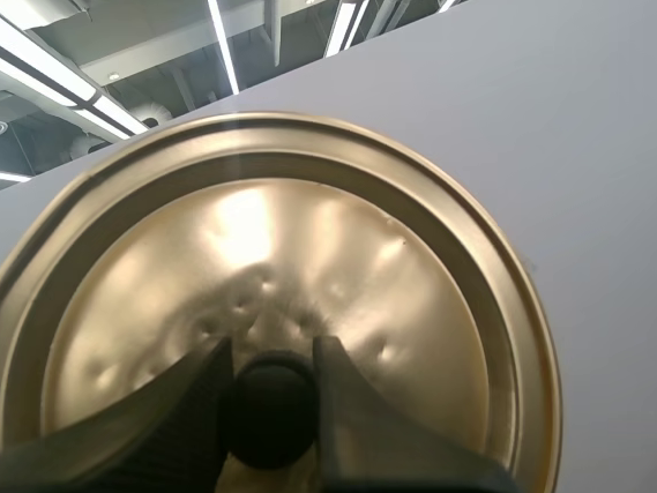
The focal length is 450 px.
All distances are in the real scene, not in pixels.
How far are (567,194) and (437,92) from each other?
0.130m

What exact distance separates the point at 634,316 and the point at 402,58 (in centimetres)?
26.8

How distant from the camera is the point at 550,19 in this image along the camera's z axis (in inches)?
14.77

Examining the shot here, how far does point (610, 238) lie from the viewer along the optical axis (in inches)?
13.72

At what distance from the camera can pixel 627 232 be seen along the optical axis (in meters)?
0.350

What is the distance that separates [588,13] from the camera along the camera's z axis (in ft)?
1.240

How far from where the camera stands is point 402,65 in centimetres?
35.7

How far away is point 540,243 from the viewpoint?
345 millimetres

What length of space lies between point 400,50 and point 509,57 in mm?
91

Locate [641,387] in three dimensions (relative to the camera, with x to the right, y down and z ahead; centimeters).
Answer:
(23.2, 10.5, 33.5)

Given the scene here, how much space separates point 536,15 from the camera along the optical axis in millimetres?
375

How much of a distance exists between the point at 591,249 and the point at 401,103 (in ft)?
0.610

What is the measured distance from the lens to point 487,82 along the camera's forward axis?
0.361 metres

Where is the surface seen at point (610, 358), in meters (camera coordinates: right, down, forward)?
(0.210, 0.084, 0.337)
